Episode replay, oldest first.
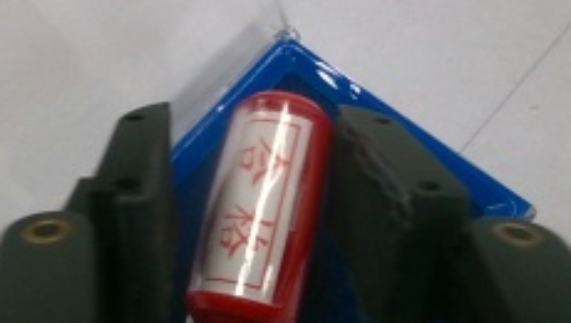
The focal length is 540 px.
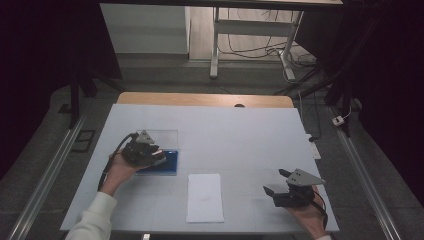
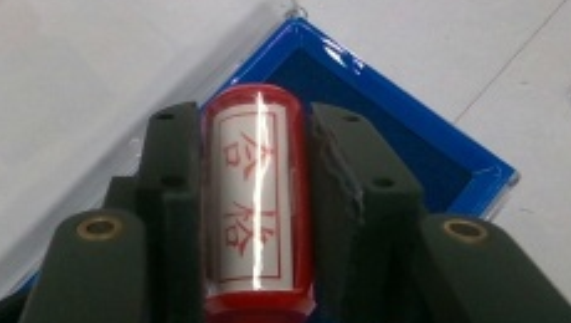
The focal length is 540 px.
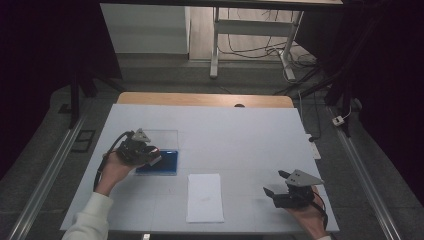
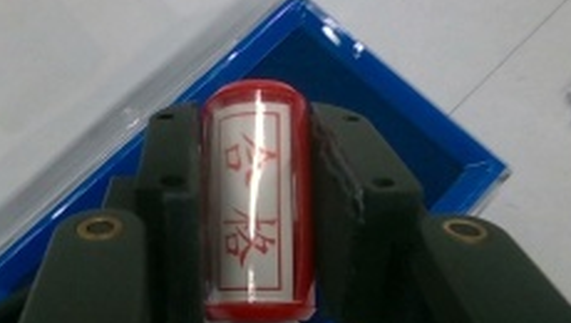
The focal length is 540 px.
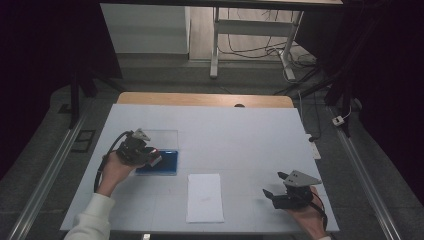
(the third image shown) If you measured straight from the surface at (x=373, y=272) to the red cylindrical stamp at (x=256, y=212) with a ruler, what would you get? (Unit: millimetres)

It's about 25mm.

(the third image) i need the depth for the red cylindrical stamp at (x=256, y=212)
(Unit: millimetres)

Close to 101mm.

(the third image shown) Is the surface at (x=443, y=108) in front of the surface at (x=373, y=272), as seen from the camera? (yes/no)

No

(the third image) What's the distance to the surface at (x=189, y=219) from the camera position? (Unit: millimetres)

Around 83mm.

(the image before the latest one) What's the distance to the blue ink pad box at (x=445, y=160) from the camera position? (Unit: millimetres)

163mm or so.

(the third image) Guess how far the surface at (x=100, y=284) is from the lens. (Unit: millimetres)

Depth: 65mm.

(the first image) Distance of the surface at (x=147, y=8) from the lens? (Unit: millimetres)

185mm or so.

